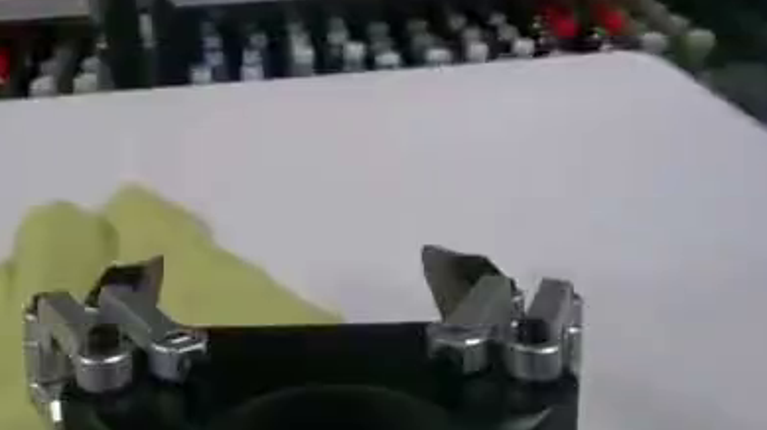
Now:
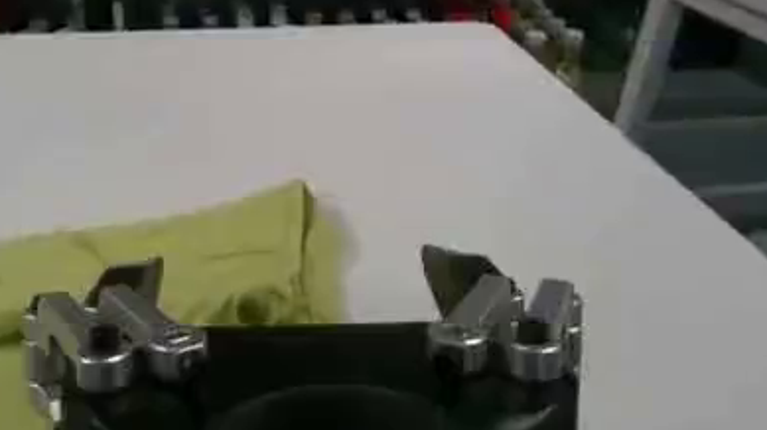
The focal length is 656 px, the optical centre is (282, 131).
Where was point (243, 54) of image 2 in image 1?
[308, 119]
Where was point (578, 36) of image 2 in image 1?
[707, 37]
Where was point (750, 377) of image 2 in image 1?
out of view
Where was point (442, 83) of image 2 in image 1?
[612, 161]
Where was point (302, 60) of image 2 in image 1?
[394, 126]
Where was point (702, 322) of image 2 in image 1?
out of view
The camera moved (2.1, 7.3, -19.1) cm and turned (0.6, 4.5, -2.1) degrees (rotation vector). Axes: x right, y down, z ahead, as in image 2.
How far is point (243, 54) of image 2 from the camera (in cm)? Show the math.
Same point in image 1: (308, 119)
Lens distortion: small
Corrected for the turn = (308, 119) rotated by (-0.6, -4.5, 2.1) degrees = (257, 126)
Parallax in y = 126 - 54 = 72 px
Pixels from centre = 126 - 131 = -5 px
Depth = (focal length · move down - pixels from centre · move ahead) / parallax = (656 · 7.3 - (-5) · (-19.1)) / 72 = (4788.8 - 95.5) / 72 = 4693.3 / 72 = 65.2 cm
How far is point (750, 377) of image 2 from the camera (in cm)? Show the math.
Same point in image 1: out of view, so can't triangulate
Depth ≈ 31.4 cm
